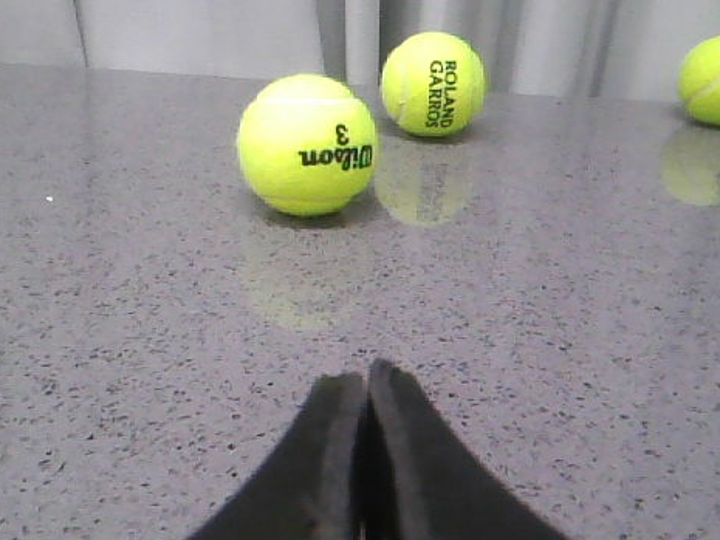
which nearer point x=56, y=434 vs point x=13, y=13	point x=56, y=434
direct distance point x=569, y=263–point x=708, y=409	10.5 cm
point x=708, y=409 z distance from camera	25.4 cm
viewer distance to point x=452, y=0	59.5 cm
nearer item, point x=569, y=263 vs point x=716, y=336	point x=716, y=336
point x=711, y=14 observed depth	58.8 cm
